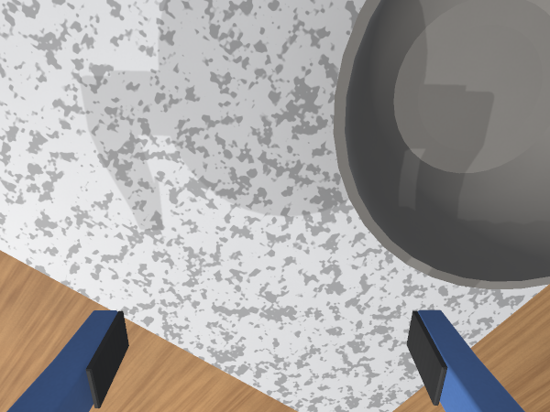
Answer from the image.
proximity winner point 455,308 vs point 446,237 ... point 446,237
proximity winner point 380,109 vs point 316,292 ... point 380,109
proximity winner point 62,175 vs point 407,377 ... point 62,175
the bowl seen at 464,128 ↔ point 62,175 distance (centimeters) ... 15.2
